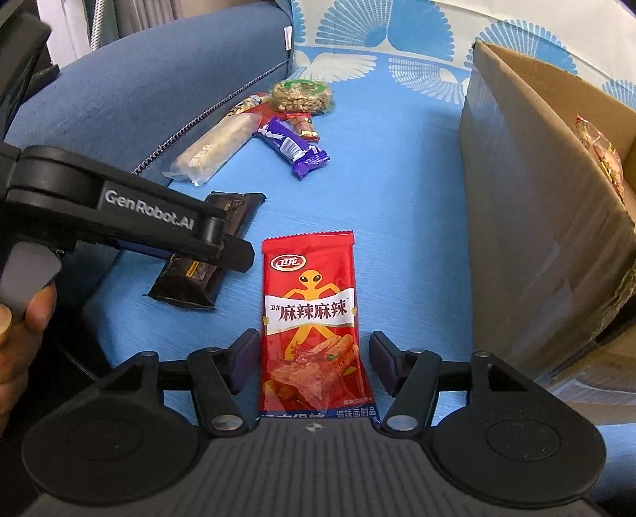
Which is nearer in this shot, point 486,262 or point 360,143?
point 486,262

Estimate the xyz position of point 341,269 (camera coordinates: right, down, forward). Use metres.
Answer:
(0.015, 0.002, 0.170)

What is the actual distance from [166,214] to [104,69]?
0.810ft

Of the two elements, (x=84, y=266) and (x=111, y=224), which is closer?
(x=111, y=224)

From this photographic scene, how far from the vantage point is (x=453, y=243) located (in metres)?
0.22

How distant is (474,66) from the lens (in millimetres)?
229

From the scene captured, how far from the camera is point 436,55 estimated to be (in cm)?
43.7

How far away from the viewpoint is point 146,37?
0.747 feet

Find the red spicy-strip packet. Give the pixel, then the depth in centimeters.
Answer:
[314,314], 15.3 centimeters

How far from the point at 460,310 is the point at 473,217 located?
0.266ft

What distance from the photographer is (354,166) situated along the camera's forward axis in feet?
0.92

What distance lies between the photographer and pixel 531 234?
10.5 cm

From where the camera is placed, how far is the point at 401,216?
0.24 metres

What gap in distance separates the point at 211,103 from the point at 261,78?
0.476ft

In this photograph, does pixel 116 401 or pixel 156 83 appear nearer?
pixel 116 401

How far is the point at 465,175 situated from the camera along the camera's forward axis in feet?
0.87

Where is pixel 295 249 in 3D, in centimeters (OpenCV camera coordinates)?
(-1.2, -1.0, 17.9)

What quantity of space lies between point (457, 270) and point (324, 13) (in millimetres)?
572
